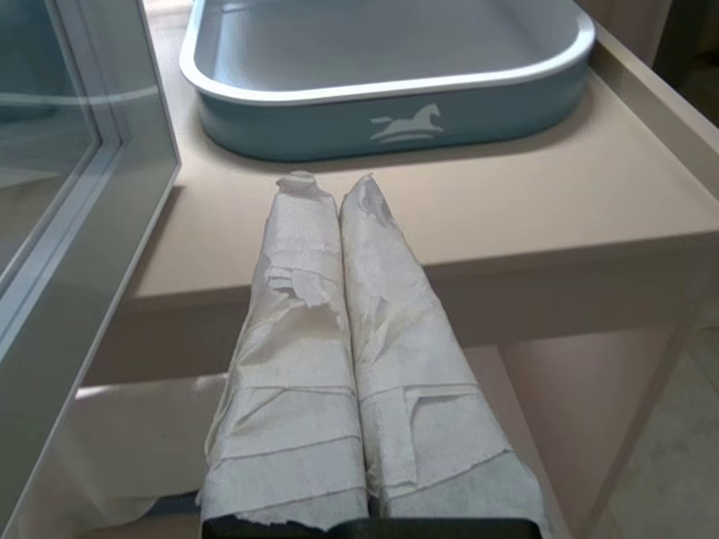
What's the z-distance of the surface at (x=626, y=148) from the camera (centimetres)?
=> The camera is 50.6 centimetres from the surface at (x=626, y=148).
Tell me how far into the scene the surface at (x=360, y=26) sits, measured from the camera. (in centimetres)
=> 68.6 centimetres or so.
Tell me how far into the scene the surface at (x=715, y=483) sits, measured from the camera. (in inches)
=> About 50.6 inches.
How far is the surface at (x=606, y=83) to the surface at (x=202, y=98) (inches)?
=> Approximately 13.6 inches.
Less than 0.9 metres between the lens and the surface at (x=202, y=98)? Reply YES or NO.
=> YES
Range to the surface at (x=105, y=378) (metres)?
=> Roughly 0.455 metres.
